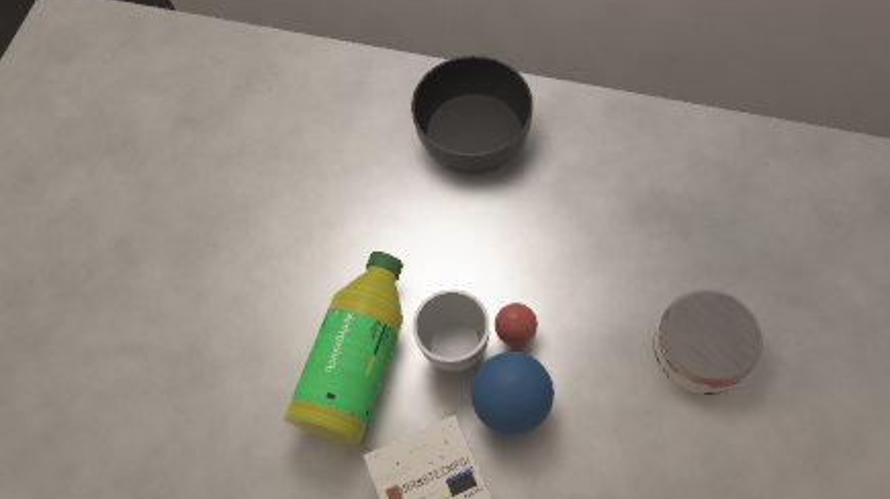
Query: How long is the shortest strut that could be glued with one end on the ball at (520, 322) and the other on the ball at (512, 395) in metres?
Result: 0.014
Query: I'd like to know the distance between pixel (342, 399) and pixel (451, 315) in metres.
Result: 0.121
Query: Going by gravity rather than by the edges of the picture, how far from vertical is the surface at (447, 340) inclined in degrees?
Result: 89
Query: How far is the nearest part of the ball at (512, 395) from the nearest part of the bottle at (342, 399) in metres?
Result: 0.072
